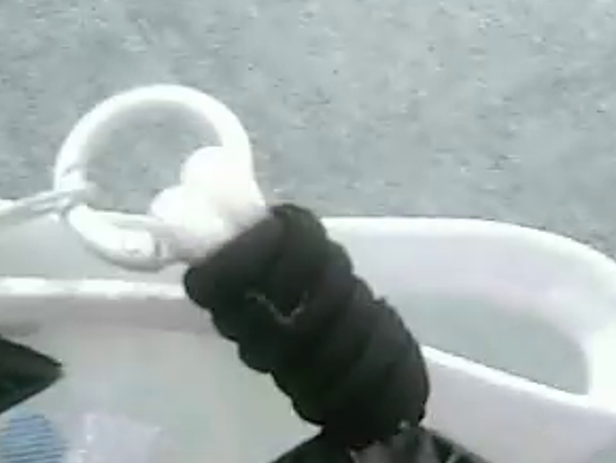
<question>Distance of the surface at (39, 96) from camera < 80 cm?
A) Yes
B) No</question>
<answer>A)</answer>
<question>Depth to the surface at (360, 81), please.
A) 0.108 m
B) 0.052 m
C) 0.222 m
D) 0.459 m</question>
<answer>D)</answer>
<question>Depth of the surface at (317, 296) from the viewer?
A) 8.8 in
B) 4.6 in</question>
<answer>B)</answer>
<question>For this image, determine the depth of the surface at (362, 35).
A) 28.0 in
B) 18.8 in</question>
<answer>B)</answer>
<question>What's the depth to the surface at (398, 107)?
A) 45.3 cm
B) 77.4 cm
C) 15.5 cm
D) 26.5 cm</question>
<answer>A)</answer>
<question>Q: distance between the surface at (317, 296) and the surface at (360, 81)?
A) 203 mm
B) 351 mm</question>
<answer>B)</answer>
